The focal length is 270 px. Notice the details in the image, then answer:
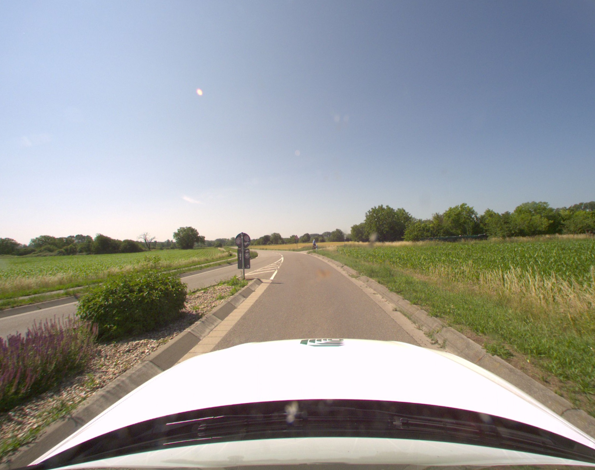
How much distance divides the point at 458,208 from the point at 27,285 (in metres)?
73.2

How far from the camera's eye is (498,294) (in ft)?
18.5

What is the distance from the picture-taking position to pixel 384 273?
9262mm

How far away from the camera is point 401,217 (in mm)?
71726

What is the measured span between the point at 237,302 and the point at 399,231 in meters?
65.9

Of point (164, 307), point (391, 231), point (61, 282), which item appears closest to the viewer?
point (164, 307)

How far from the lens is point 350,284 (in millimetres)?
8784

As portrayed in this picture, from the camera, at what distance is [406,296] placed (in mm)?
5864

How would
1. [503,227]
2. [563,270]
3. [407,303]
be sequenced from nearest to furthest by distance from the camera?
[407,303]
[563,270]
[503,227]

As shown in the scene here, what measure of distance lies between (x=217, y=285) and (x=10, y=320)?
4.74m

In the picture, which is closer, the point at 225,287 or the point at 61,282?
the point at 225,287

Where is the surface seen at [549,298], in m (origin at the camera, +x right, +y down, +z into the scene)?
(4.85, 1.21, 4.71)

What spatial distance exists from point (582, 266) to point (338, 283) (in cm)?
981

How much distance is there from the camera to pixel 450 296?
19.2ft

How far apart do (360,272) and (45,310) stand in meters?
10.1

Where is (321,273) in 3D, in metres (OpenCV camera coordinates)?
(1.18, 1.76, 12.23)

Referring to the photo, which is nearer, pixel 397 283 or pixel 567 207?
pixel 397 283

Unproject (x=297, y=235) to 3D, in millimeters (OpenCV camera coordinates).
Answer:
(148, 133, 49714)

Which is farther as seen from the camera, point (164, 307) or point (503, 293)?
point (503, 293)

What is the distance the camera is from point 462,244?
37.2 m

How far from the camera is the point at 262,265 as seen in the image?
18.3 metres

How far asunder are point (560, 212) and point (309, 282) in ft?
241

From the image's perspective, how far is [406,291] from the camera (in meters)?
6.27
